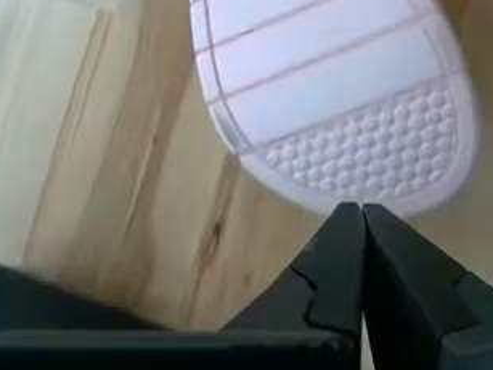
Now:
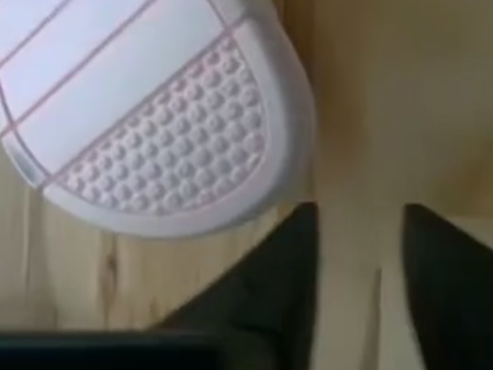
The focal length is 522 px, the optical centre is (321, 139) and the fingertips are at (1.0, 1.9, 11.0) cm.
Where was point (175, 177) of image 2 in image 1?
[367, 174]
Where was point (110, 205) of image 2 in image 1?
[300, 182]
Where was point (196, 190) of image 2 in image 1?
[381, 188]
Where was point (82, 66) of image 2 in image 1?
[303, 67]
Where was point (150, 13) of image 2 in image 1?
[376, 44]
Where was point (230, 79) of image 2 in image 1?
[436, 111]
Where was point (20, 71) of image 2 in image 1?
[237, 54]
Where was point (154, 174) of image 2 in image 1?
[349, 166]
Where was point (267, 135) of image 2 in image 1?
[454, 160]
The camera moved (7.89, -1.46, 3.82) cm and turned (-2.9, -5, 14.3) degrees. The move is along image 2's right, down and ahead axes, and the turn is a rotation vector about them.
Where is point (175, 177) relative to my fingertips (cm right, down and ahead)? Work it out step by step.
Match in image 1: (367, 174)
Lens distortion: small
With the camera's turn undone = (367, 174) rotated by (2.9, 5, -14.3) degrees = (417, 130)
Parallax in x = 417 - 175 = 242 px
Pixels from centre = 417 - 321 = 96 px
Depth = (focal length * move right - pixels from centre * move ahead) / parallax = (522 * 7.89 - 96 * 3.82) / 242 = (4118.58 - 366.72) / 242 = 3751.86 / 242 = 15.5 cm
Right of the camera = (x - centre x) * depth / focal length = (175 - 321) * 15.5 / 522 = -4.3 cm
Down from the camera = (y - centre y) * depth / focal length = (177 - 139) * 15.5 / 522 = 1.1 cm
From the fingertips = (right, down, depth) - fingertips = (-4.3, 1.1, 15.5) - (1.0, 1.9, 11.0) = (-5.3, -0.8, 4.5) cm
Between the fingers? no
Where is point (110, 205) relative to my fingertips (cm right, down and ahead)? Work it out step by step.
Match in image 1: (300, 182)
Lens distortion: small
With the camera's turn undone = (300, 182) rotated by (2.9, 5, -14.3) degrees = (353, 154)
Parallax in x = 353 - 110 = 243 px
Pixels from centre = 353 - 321 = 32 px
Depth = (focal length * move right - pixels from centre * move ahead) / parallax = (522 * 7.89 - 32 * 3.82) / 243 = (4118.58 - 122.24) / 243 = 3996.34 / 243 = 16.4 cm
Right of the camera = (x - centre x) * depth / focal length = (110 - 321) * 16.4 / 522 = -6.6 cm
Down from the camera = (y - centre y) * depth / focal length = (205 - 139) * 16.4 / 522 = 2.1 cm
From the fingertips = (right, down, depth) - fingertips = (-6.6, 2.1, 16.4) - (1.0, 1.9, 11.0) = (-7.6, 0.2, 5.4) cm
Between the fingers? no
